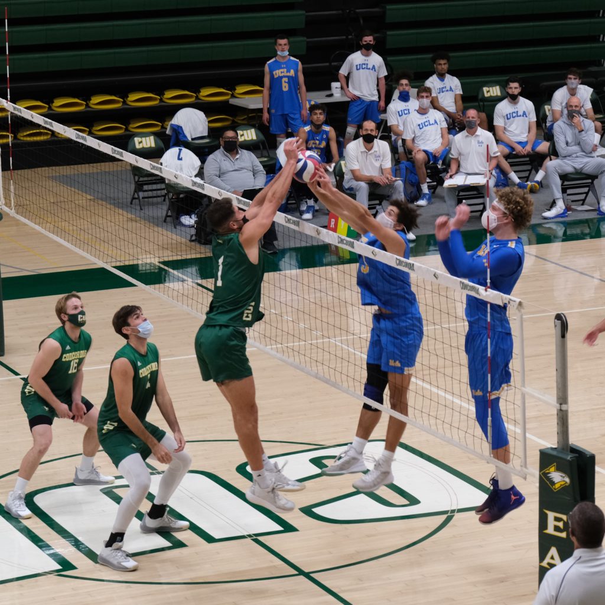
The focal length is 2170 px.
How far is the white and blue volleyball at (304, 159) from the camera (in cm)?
1499.1
